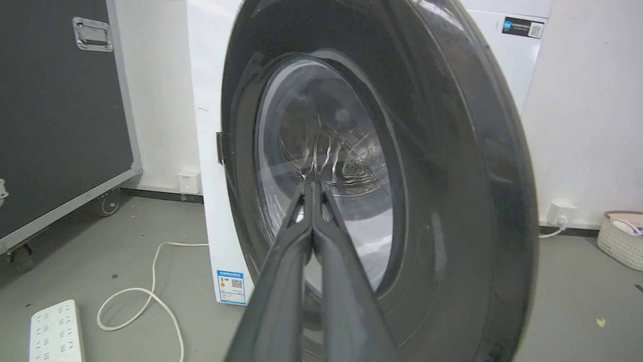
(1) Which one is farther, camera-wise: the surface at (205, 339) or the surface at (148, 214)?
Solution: the surface at (148, 214)
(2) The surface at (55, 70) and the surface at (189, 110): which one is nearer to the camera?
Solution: the surface at (55, 70)
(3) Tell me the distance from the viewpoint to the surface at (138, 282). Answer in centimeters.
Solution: 75.2 centimetres
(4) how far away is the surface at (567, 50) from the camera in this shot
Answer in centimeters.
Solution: 82.9 centimetres
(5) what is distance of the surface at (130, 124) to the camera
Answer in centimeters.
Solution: 105.9 centimetres
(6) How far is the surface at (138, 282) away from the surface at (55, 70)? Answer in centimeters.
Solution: 70.8 centimetres
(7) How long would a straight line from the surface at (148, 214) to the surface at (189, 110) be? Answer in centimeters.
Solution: 49.9 centimetres
